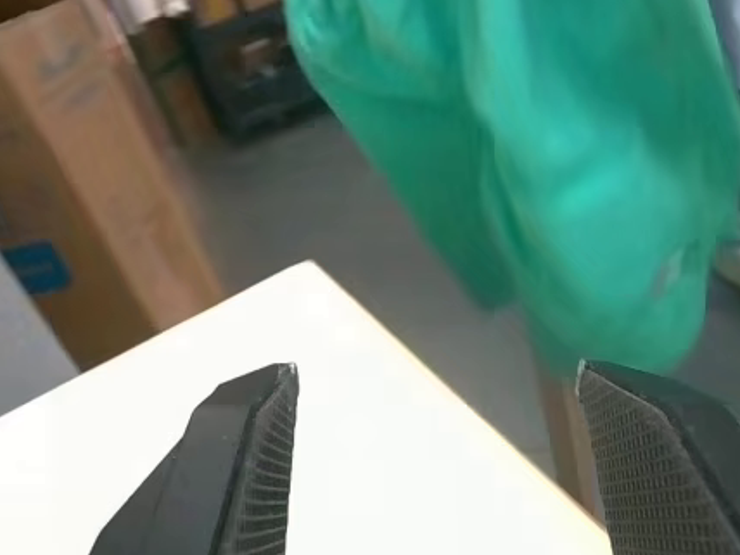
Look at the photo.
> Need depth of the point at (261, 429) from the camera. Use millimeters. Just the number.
78
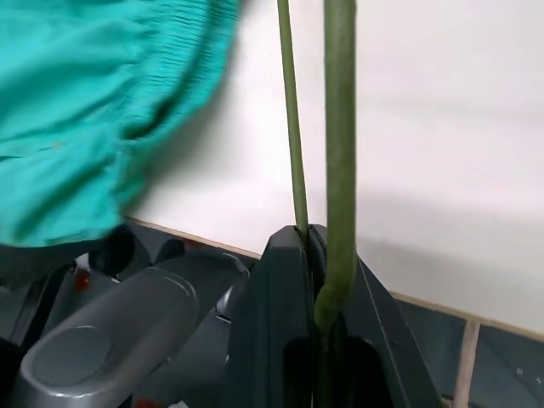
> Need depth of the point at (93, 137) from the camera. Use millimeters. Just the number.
164
